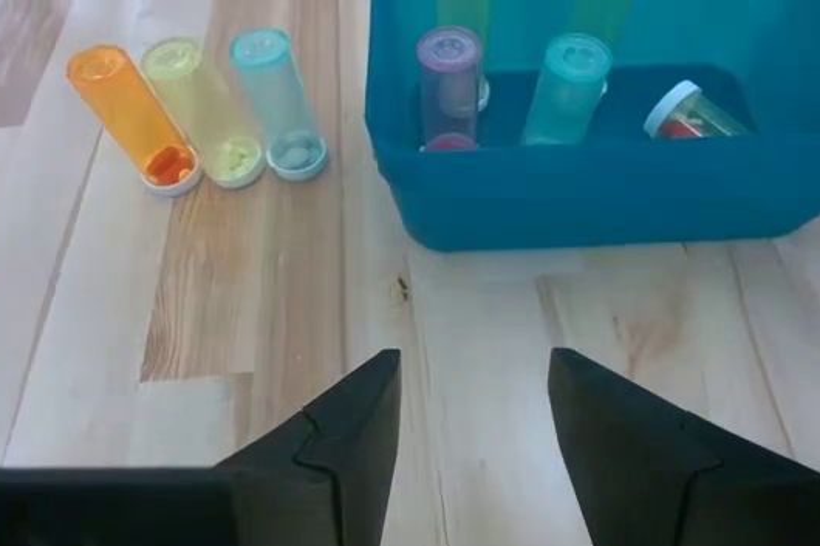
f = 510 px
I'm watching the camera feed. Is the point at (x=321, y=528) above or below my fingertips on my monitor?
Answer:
Below.
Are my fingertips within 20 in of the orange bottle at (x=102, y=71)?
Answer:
Yes.
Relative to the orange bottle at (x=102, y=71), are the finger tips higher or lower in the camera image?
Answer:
Lower.
